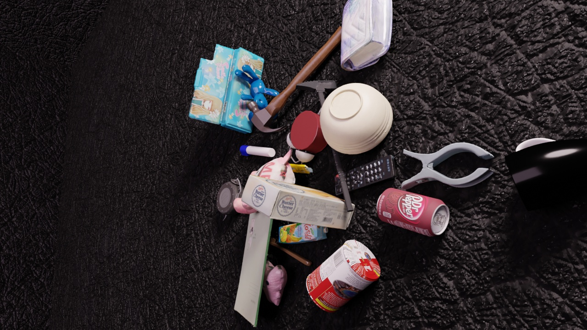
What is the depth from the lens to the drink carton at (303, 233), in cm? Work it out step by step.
Edges: (278, 232), (327, 232)
Physical size across the line of sight ≈ 10.7 cm
Apparent size = 327 - 278 = 49 px
Focal length ≈ 420 px
Distance from the camera = focal length × physical size / apparent size = 420 × 10.7 / 49 = 91.7 cm
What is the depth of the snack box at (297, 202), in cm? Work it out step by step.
Edges: (242, 192), (352, 216)
Physical size across the line of sight ≈ 22.2 cm
Apparent size = √((352 - 242)² + (216 - 192)²) = 113 px
Distance from the camera = focal length × physical size / apparent size = 420 × 22.2 / 113 = 82.5 cm
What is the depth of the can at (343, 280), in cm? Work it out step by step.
Edges: (315, 303), (371, 251)
Physical size across the line of sight ≈ 14.5 cm
Apparent size = √((371 - 315)² + (303 - 251)²) = 76 px
Distance from the camera = focal length × physical size / apparent size = 420 × 14.5 / 76 = 80.1 cm
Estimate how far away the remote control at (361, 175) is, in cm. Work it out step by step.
Edges: (335, 184), (394, 164)
Physical size across the line of sight ≈ 12.7 cm
Apparent size = √((394 - 335)² + (184 - 164)²) = 62 px
Distance from the camera = focal length × physical size / apparent size = 420 × 12.7 / 62 = 86.0 cm
